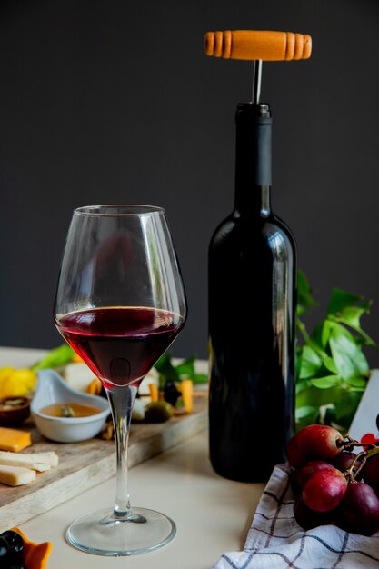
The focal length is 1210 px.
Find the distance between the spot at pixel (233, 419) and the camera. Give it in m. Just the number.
0.962

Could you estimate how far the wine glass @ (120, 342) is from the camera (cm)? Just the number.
83.0

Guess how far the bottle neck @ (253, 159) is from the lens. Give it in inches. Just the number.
36.8

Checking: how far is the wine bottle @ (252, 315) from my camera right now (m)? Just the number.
0.942

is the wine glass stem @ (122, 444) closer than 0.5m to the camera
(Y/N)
N

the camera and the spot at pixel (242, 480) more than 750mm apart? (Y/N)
Y

